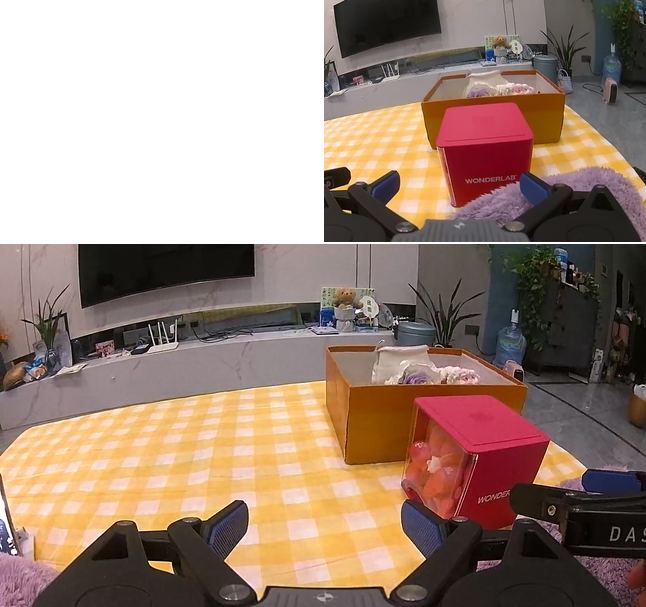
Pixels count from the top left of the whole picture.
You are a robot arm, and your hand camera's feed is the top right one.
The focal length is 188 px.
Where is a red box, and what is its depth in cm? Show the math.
Pixel: (486, 150)
Edges: (441, 160), (533, 137)
Apparent size = sqrt((533 - 441)^2 + (160 - 137)^2) = 95 px
Real size: about 11.4 cm
Depth = focal length * real size / apparent size = 188 * 11.4 / 95 = 22.6 cm
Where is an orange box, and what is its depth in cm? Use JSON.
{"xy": [545, 119], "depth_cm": 34.8}
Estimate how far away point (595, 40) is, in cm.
171.8
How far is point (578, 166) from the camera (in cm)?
29.3
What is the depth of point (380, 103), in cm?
185.3
